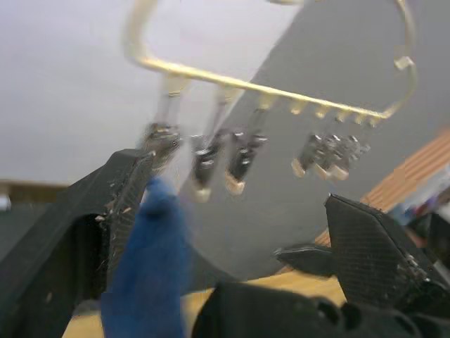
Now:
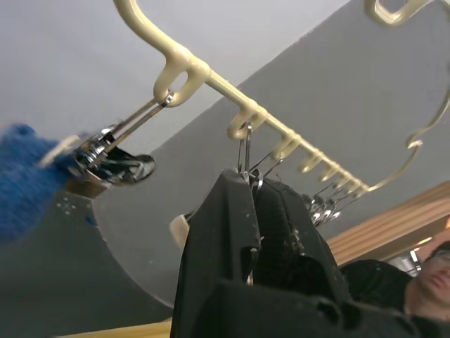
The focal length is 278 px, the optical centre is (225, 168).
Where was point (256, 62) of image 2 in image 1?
[266, 37]
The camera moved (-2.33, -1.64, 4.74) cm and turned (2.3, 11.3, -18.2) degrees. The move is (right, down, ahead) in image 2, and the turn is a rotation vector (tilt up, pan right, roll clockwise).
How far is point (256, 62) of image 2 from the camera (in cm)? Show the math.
Match in image 1: (266, 37)
Lens distortion: small
Without the rotation = (266, 37) rotated by (-2.3, -11.3, 18.2) degrees = (247, 63)
Shift in x = 247 − 256 = -9 px, too small to triangulate
Depth ≈ 94.4 cm
